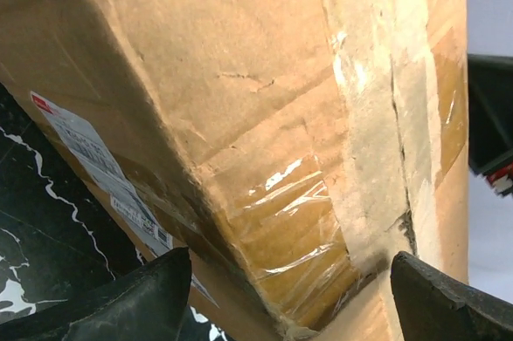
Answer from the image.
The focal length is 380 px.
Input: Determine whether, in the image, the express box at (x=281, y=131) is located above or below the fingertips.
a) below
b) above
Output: b
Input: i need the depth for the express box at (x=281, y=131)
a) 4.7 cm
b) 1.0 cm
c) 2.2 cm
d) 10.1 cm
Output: d
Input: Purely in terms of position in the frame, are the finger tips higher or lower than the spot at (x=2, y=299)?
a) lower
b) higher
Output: b
